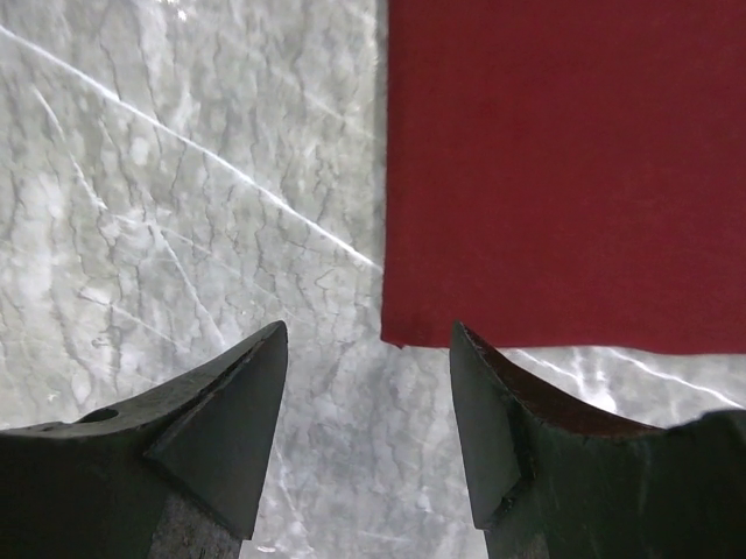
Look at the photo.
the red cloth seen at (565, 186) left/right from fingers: Right by 7.8 cm
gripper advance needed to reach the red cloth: 6.4 cm
